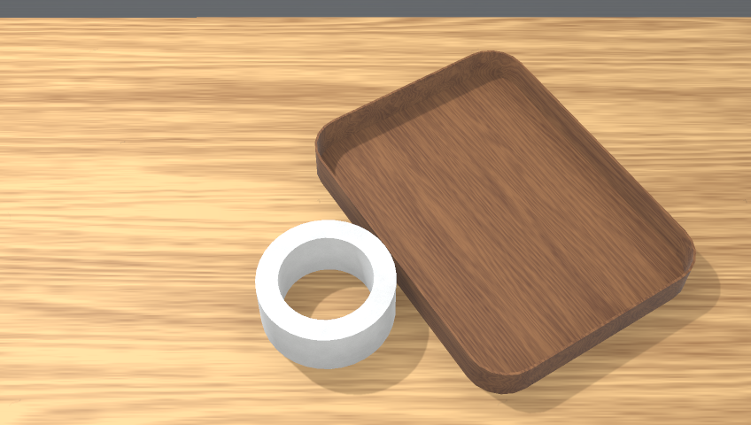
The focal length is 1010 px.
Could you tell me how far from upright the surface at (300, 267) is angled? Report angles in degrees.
0
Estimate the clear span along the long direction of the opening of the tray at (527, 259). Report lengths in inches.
11.4
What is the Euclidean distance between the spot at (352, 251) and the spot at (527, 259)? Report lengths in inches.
6.0
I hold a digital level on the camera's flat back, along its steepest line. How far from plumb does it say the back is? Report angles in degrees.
55
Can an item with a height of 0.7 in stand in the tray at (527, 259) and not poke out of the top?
yes
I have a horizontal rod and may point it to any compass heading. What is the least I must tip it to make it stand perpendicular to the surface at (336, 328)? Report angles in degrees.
90
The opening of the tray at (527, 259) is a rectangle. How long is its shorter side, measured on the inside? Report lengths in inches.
8.5
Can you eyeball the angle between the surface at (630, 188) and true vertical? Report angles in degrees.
0
